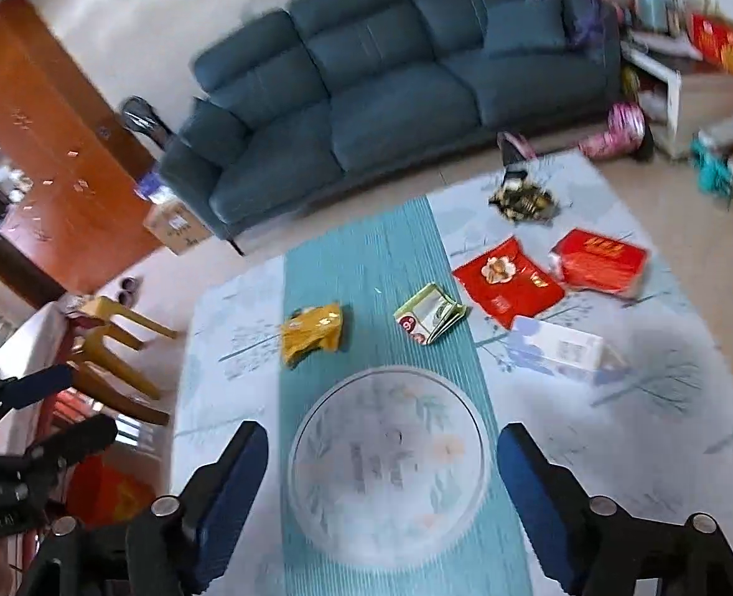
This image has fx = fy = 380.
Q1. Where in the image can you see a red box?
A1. 600,265

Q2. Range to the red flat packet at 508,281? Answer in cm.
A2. 40.8

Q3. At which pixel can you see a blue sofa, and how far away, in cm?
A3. 381,87, 155.9 centimeters

